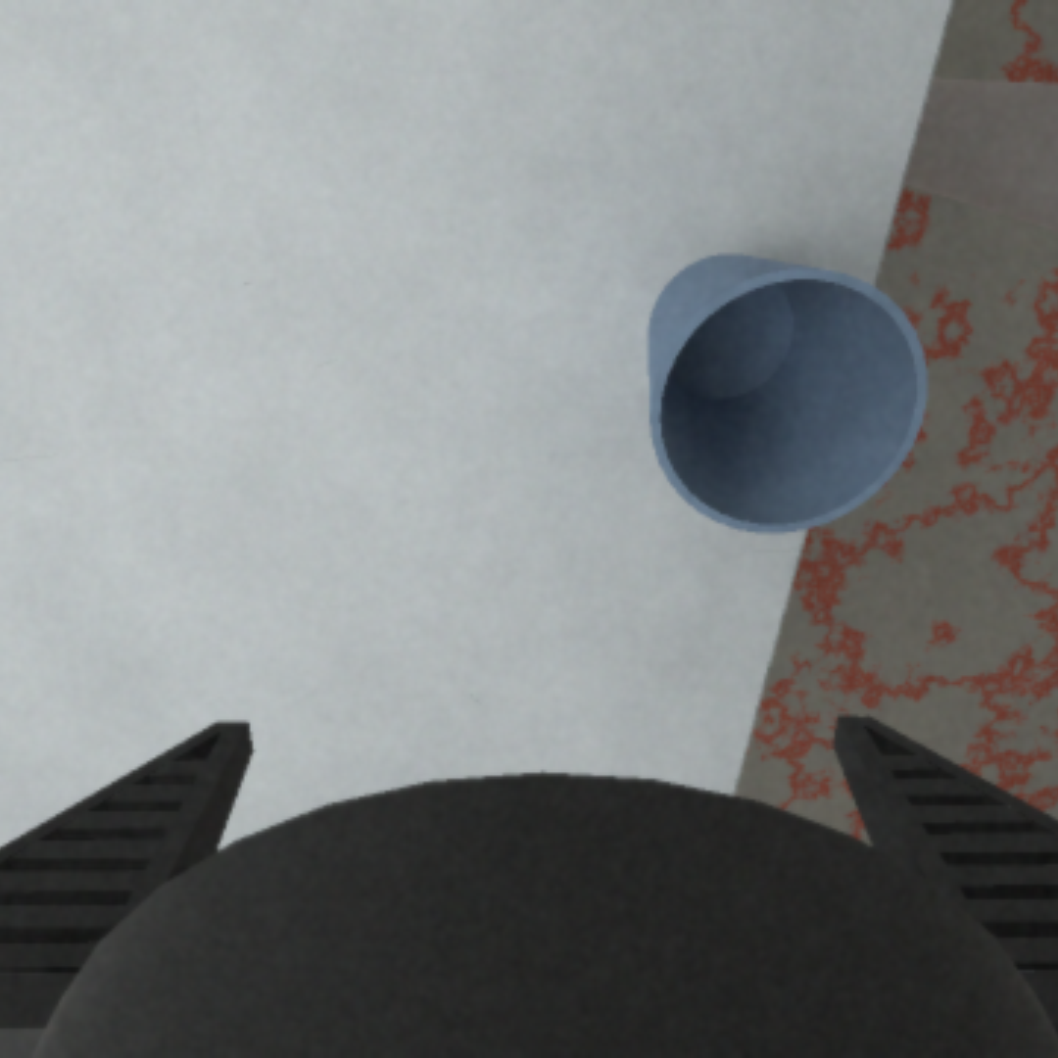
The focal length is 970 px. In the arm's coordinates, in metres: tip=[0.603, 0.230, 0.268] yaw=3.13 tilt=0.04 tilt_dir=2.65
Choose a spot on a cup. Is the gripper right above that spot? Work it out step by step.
Cup: pixel (780, 392)
Going straight down, the gripper lands at: (513, 301)
Gap right in the image ~ 0.097 m
Gap up in the image ~ -0.031 m
Image right, in the arm's axes = (cos(yaw), sin(yaw)) = (cos(3.13), sin(3.13)) = (-1.000, 0.012)
Image up, in the arm's axes = (-sin(yaw), cos(yaw)) = (-0.012, -1.000)
Move = gap right * image right + gap up * image up = 0.097 * (-1.000, 0.012) + (-0.031) * (-0.012, -1.000) = (-0.097, 0.032) m
New position = tip + move = (0.603, 0.230) + (-0.097, 0.032) = (0.506, 0.262) m
Distance to move = sqrt((-0.097)**2 + 0.032**2) = 0.102 m
Lined up (within 0.02 m)? 0.102 >= 0.02, so no
